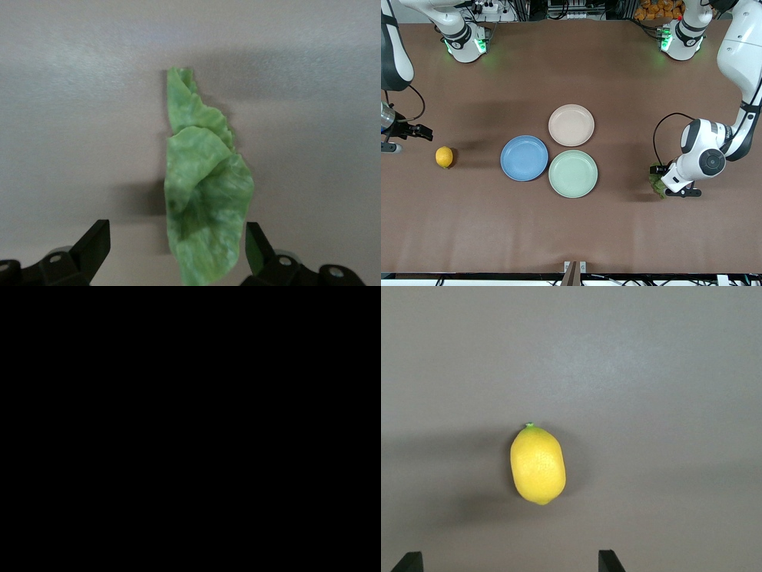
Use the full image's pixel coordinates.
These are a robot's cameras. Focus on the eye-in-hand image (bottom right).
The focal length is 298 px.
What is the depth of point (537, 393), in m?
0.35
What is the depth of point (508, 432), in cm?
35.9
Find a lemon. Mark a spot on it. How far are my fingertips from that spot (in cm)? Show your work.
Where the fingertips would meet: pixel (511, 554), depth ≈ 16.4 cm
Lemon: pixel (537, 464), depth ≈ 30.8 cm
Forward = object depth - fingertip depth = 30.8 - 16.4 = 14.4 cm
Right of the fingertips ≈ 1.7 cm
Down from the fingertips ≈ -4.2 cm
Straight-line distance = √(forward² + right² + down²) = √(14.4² + 1.7² + (-4.2)²) = 15.1 cm
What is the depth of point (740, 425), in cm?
34.8
